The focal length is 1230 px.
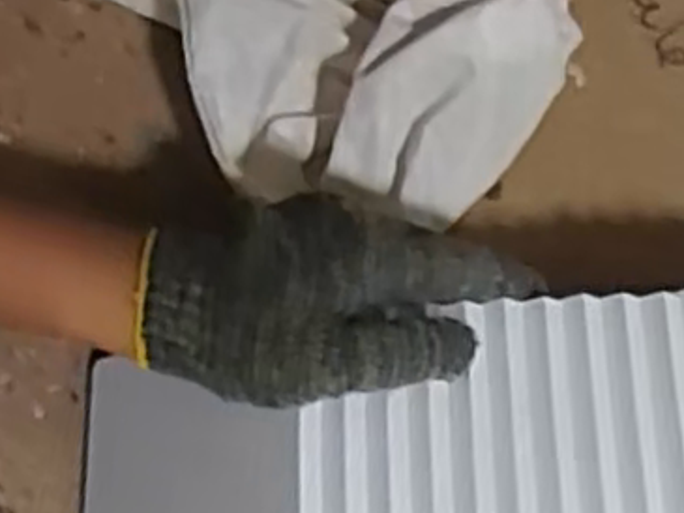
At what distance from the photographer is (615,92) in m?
0.65

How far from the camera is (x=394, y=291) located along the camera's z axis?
485 millimetres

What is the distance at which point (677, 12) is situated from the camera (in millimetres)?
663

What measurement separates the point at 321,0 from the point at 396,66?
6.8cm

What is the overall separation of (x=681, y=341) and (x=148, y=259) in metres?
0.22

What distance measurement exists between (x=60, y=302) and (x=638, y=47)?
35.0cm

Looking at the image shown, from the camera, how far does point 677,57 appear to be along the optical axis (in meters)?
0.66

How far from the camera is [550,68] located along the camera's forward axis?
586 millimetres

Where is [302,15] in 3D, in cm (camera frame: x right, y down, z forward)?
(-1.9, -11.9, 60.1)

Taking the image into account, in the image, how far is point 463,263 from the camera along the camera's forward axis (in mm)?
494

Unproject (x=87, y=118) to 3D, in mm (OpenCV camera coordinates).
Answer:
(-132, -72, 637)

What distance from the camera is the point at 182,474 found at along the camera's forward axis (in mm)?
601

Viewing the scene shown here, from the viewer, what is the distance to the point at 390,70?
58.0cm

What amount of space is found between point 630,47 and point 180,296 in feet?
1.02

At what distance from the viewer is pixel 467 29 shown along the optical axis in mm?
569

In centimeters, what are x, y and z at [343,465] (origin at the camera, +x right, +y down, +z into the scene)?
(0.1, 8.0, 48.2)
